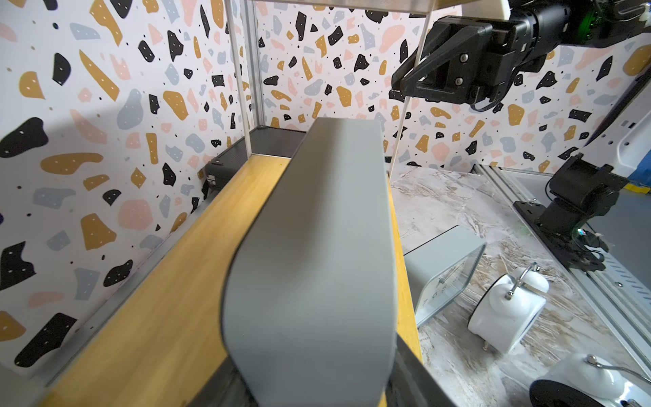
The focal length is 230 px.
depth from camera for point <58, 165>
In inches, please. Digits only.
10.5
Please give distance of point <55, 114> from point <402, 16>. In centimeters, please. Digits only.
70.8
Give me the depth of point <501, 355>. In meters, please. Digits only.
0.299
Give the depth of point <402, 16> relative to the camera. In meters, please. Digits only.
0.586
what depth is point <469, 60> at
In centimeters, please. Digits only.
23.3
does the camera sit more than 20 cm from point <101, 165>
yes
